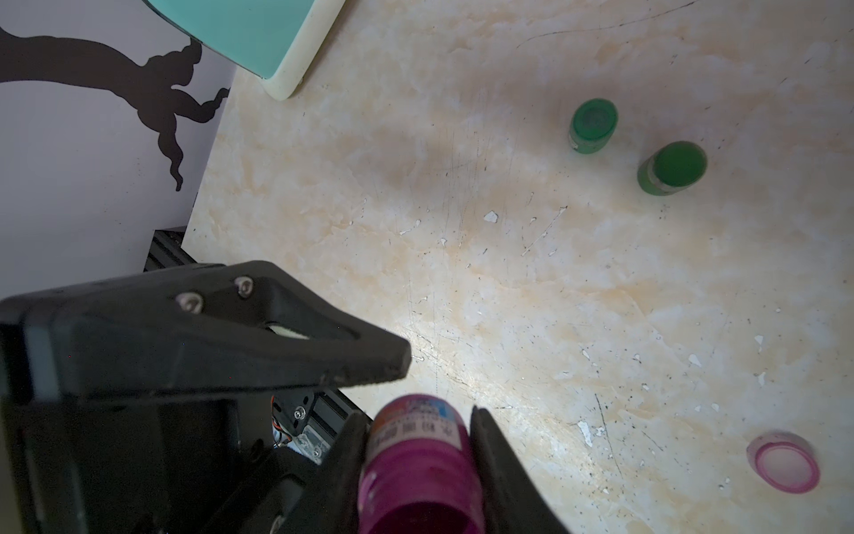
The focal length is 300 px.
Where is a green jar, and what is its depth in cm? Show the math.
Location: (671, 171)
Edge pixels: (660, 149), (684, 188)
Size in the image = √((684 − 660)² + (188 − 149)²) = 46 px
Actual size ≈ 3.2 cm
Distance from the camera = focal length × actual size / size in the image = 300 × 3.2 / 46 = 20.9 cm
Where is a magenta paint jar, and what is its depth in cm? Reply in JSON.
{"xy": [419, 484], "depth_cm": 7.0}
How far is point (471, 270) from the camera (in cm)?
31.4
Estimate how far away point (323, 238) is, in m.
0.387
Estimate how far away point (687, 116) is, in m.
0.246
